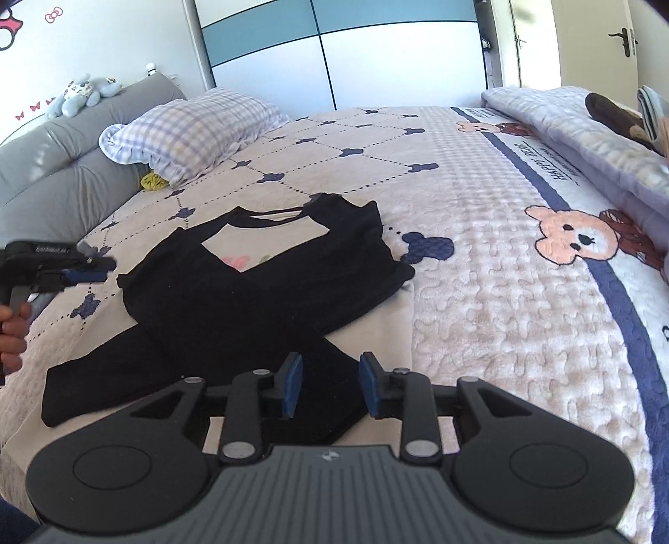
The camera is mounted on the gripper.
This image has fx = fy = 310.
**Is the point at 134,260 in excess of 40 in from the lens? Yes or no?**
no

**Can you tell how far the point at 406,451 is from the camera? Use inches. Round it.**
2 in

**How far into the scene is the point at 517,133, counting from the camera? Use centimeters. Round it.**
63 cm

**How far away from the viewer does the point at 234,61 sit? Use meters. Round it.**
1.45 m

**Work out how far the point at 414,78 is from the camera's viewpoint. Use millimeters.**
1340 mm

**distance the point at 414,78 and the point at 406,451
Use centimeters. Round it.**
176 cm

